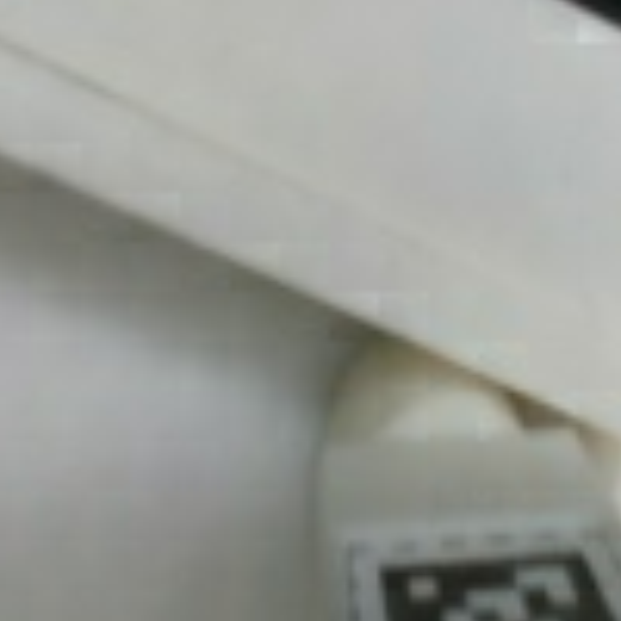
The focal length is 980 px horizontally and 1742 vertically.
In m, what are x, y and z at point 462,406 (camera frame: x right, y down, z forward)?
(0.019, 0.007, 0.123)

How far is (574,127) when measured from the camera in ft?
0.38

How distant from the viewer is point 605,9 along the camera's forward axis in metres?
0.14

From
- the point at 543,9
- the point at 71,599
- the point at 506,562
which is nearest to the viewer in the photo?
the point at 506,562

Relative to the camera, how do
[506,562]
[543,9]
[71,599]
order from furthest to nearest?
1. [71,599]
2. [543,9]
3. [506,562]

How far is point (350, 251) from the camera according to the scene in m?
0.12

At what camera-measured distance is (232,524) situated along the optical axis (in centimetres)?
14.8

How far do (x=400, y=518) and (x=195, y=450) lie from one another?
59 mm

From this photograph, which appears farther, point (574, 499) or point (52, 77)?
point (52, 77)

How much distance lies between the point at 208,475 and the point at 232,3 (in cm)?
4.8

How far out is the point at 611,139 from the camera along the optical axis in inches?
4.53

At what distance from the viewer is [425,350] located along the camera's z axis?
130 millimetres

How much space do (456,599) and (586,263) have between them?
4.4cm

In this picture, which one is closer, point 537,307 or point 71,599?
point 537,307

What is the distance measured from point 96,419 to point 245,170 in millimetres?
42

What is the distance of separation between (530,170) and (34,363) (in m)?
0.07

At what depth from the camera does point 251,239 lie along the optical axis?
0.12 m

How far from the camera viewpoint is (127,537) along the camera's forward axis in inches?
5.84

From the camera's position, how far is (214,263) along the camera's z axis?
5.64 inches

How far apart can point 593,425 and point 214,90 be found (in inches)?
2.04

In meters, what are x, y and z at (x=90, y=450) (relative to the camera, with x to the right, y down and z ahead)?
(-0.031, 0.011, 0.146)

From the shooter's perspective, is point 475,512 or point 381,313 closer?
point 475,512

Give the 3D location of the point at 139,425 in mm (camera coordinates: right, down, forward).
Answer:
(-24, 9, 146)
